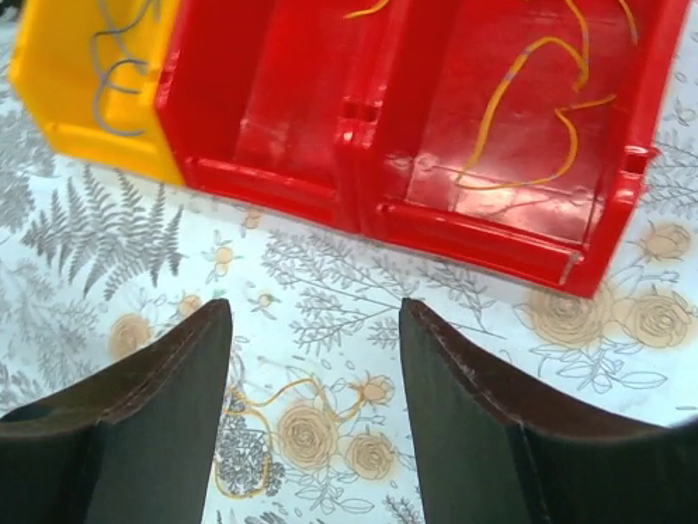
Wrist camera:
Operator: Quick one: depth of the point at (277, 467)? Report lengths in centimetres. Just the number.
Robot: 35.0
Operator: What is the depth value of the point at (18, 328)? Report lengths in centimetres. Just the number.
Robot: 42.8
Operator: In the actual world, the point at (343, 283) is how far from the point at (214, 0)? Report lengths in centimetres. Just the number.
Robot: 18.0
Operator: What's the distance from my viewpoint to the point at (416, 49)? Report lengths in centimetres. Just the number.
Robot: 27.0
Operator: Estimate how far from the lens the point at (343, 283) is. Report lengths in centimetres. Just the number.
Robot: 33.9
